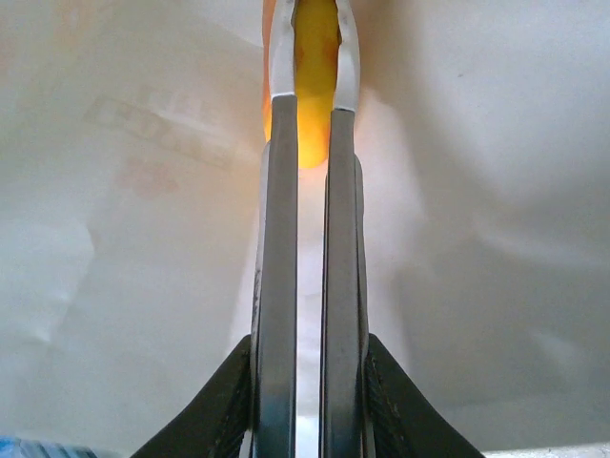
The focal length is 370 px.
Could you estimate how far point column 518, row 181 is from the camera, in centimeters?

17.9 cm

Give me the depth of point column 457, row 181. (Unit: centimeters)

19.8 cm

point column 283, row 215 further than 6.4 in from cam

No

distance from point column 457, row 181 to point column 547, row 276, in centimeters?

6.2 cm

